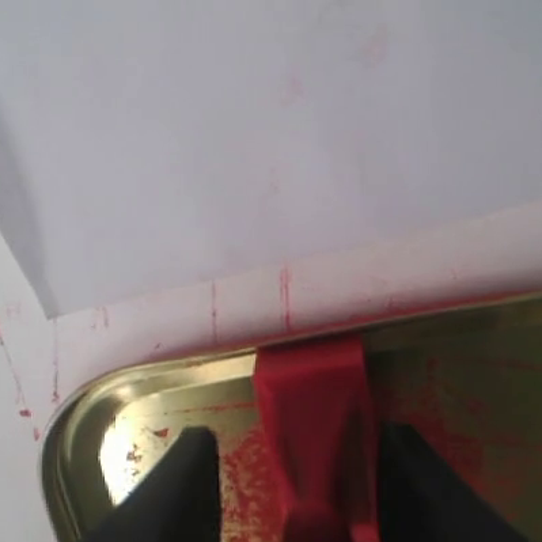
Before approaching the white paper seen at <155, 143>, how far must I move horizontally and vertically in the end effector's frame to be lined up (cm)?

left by 2.7, up by 5.4

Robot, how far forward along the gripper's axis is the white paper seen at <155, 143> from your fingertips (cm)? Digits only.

3.2

